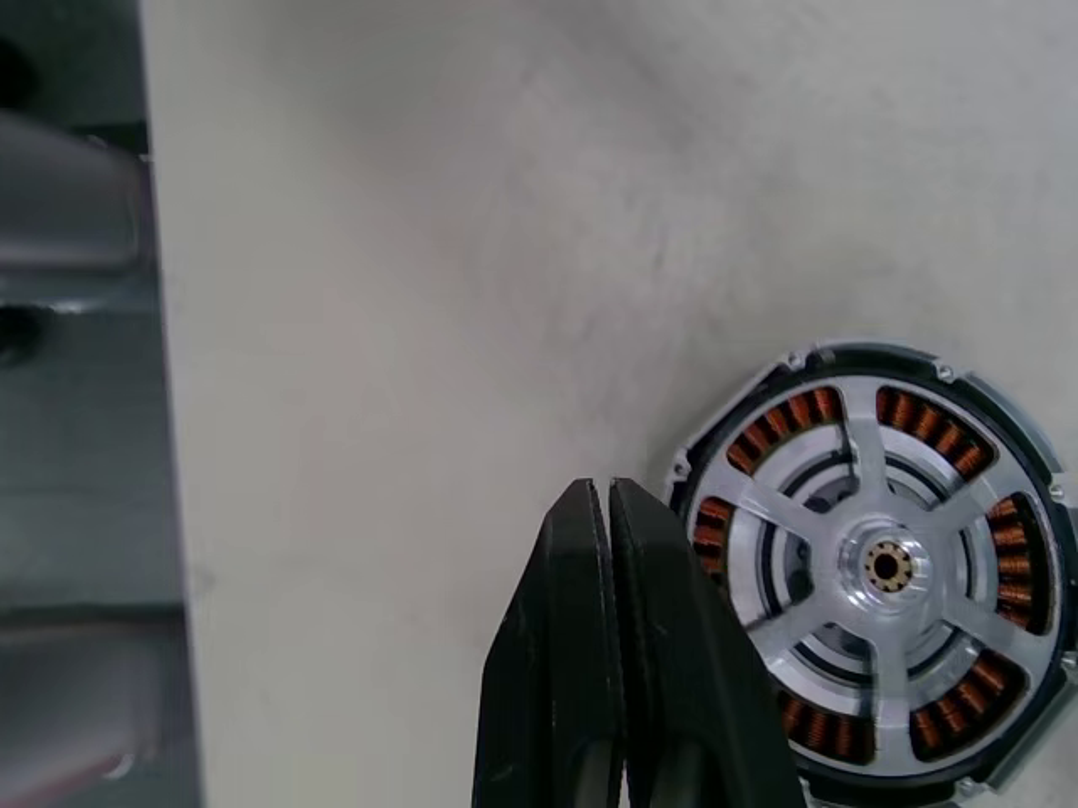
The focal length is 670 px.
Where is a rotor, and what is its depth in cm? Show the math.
Pixel: (883, 571)
Endpoints: (800, 354), (998, 758)
Span in the image = sqrt((998 - 800)**2 + (758 - 354)**2) = 450 px
Actual span ~ 7.9 cm
Depth = focal length * actual span / span in the image = 670 * 7.9 / 450 = 11.8 cm
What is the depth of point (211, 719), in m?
0.141
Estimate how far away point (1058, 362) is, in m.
0.171
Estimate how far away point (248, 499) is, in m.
0.153
